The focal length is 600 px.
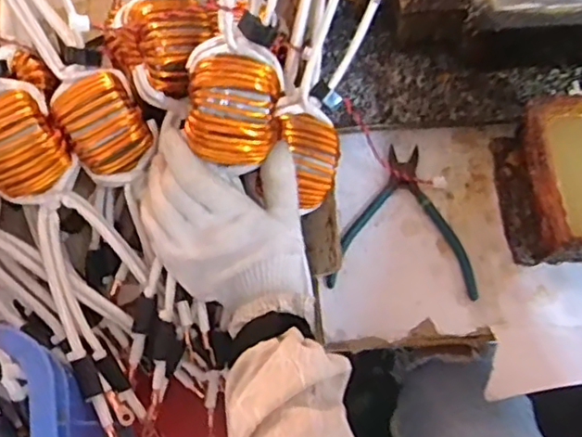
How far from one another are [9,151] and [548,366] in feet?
1.51

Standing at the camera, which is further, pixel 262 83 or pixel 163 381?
pixel 163 381

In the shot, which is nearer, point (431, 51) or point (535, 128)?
point (535, 128)

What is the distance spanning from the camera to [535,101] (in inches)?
19.57

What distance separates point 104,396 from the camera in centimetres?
48.1

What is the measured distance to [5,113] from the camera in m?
0.46

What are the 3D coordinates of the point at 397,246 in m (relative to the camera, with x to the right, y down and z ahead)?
(0.097, 0.025, 0.538)

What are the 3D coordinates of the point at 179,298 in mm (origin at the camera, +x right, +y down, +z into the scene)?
(-90, 64, 489)

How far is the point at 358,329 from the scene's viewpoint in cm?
51.4

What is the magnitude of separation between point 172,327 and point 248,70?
0.22 metres

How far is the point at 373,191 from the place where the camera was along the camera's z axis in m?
0.55

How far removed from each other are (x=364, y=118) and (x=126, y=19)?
0.759ft

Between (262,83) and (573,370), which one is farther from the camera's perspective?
(573,370)

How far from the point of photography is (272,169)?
454 millimetres

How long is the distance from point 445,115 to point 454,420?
0.28 meters

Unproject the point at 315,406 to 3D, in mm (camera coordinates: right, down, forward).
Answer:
(16, 122, 390)

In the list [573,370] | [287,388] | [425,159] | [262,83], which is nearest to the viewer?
[287,388]

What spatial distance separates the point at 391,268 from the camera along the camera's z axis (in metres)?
0.53

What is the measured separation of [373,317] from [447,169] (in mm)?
158

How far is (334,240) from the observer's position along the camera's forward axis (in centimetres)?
51.2

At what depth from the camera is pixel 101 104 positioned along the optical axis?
1.599 feet

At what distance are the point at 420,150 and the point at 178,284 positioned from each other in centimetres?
25.6

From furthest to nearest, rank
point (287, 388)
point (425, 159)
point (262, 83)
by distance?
point (425, 159), point (262, 83), point (287, 388)
